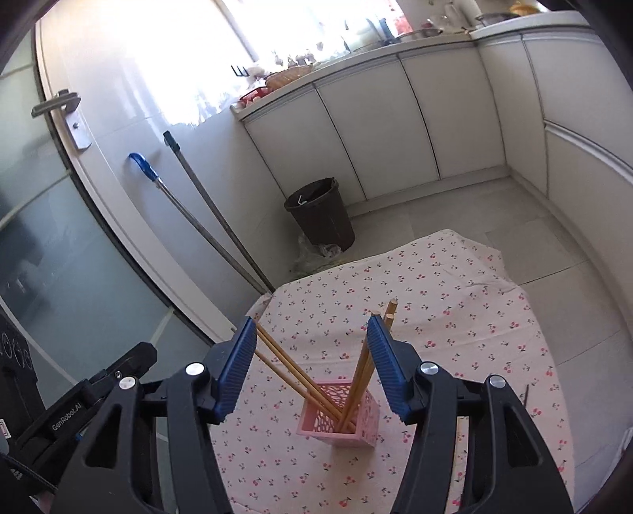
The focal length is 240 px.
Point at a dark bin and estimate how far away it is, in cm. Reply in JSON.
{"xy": [321, 218], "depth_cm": 99.7}
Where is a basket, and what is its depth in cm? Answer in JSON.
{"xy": [275, 81], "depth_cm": 95.7}
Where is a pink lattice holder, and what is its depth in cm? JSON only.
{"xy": [317, 425], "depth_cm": 26.0}
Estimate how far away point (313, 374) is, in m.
0.40
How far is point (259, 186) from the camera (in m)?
1.07
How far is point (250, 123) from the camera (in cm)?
102.6
